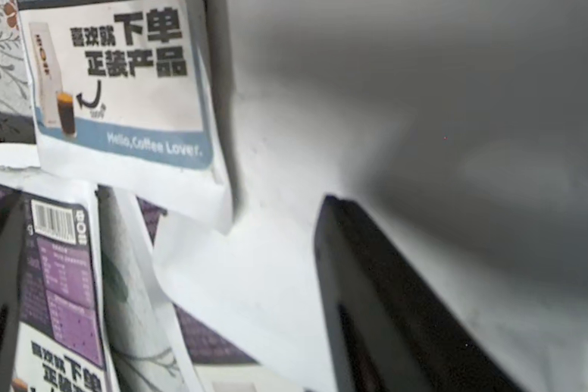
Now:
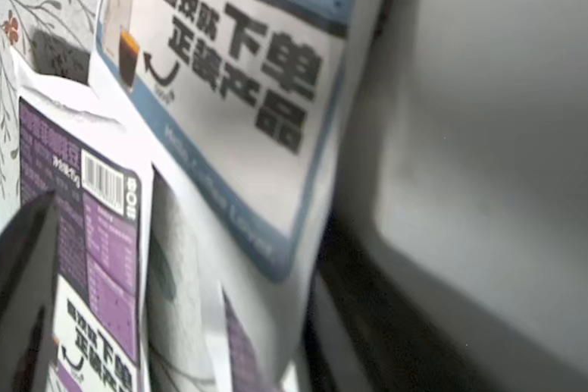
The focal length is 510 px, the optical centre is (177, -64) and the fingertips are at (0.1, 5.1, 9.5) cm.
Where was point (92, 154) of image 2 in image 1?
[41, 200]
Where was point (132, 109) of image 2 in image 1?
[76, 148]
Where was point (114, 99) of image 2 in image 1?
[58, 149]
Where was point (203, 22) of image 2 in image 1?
[104, 39]
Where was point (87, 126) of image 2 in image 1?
[34, 178]
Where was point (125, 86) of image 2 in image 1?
[68, 134]
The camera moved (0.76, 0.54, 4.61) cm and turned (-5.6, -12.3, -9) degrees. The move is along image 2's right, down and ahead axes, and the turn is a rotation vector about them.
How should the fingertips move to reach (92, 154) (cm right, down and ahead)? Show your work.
Match in image 1: (41, 200)
Lens distortion: small
With the camera's turn undone = (41, 200) rotated by (5.6, 12.3, 9) degrees = (124, 117)
Parallax in y = 117 − 154 = -37 px
Pixels from centre = 117 − (-64) = 181 px
Depth = (focal length × move down − pixels from centre × move ahead) / parallax = (510 × 0.54 − 181 × 4.61) / (-37) = (275.4 − 834.41) / (-37) = -559.01 / (-37) = 15.1 cm
Right of the camera ≈ -2.5 cm
Down from the camera ≈ 6.0 cm
Offset = (right, down, depth) − fingertips = (-2.5, 6.0, 15.1) − (0.1, 5.1, 9.5) = (-2.6, 0.9, 5.6) cm
If I closed now, would that point be between the fingertips? no
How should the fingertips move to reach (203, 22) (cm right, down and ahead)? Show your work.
Match in image 1: (104, 39)
Lens distortion: small, but non-square pixels can throw off triangulation
Depth ≈ 10.3 cm
Right of the camera = (x − centre x) × depth / focal length = (203 − 177) × 10.3 / 510 = 0.5 cm
Down from the camera = (y − centre y) × depth / focal length = (22 − (-64)) × 10.3 / 510 = 1.7 cm
Offset = (right, down, depth) − fingertips = (0.5, 1.7, 10.3) − (0.1, 5.1, 9.5) = (0.4, -3.4, 0.8) cm
If I closed now, would that point be between the fingertips? no
